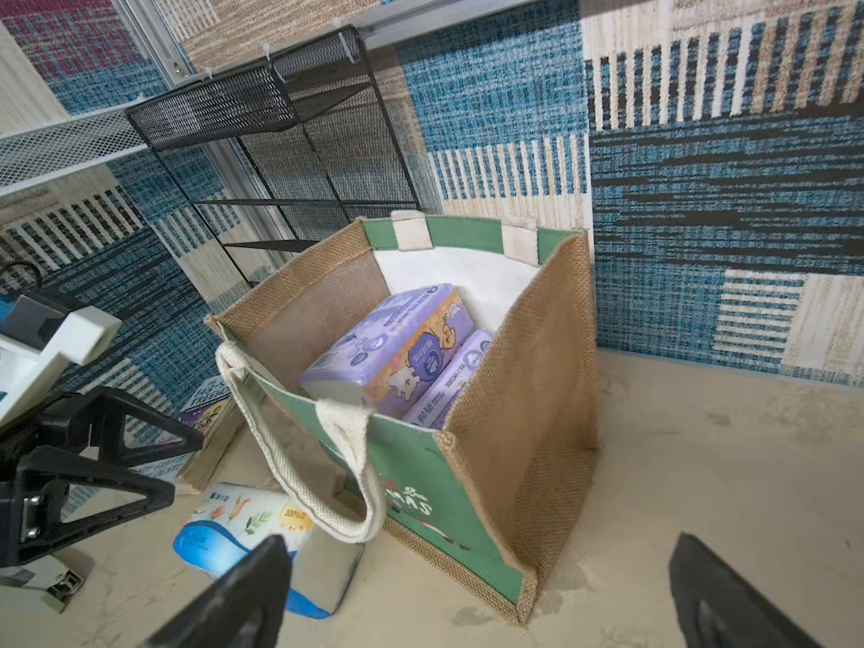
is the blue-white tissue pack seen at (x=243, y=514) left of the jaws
Yes.

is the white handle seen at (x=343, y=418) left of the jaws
Yes.

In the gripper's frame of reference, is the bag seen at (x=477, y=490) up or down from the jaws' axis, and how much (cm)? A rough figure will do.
The up/down offset of the bag seen at (x=477, y=490) from the tool axis, in the gripper's own frame, is 7 centimeters down.

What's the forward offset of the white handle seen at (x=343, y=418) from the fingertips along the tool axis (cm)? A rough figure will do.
For the fingertips to be even with the white handle seen at (x=343, y=418), the arm must advance 10 centimeters.

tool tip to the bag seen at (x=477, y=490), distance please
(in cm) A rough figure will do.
The Euclidean distance from the gripper fingertips to the bag seen at (x=477, y=490) is 11 centimeters.

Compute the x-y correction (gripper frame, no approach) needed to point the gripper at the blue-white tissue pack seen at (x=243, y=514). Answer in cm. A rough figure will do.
In gripper coordinates, pointing the fingers straight at the blue-white tissue pack seen at (x=243, y=514) calls for a shift of 21 centimeters left and 19 centimeters down.

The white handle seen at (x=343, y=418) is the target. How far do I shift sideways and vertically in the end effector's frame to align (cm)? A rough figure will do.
Aligning the claw with the white handle seen at (x=343, y=418) in the gripper's own frame takes 7 centimeters left and 3 centimeters down.

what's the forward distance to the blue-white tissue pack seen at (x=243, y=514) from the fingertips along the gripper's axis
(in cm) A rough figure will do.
Along the gripper's pointing direction, the blue-white tissue pack seen at (x=243, y=514) lies ahead of the fingertips by 18 centimeters.

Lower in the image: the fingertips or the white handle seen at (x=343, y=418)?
In the image, the fingertips appear lower than the white handle seen at (x=343, y=418).

